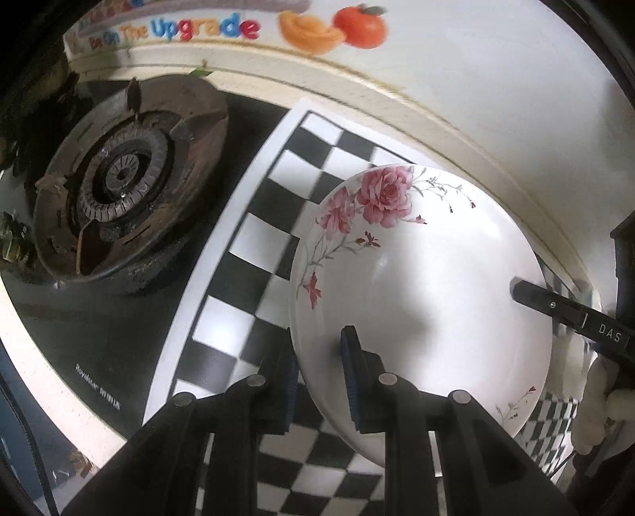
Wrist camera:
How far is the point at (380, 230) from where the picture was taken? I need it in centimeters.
The camera is 15.8 cm from the point at (380, 230).

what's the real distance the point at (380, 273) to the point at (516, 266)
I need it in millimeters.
Just about 123 mm.

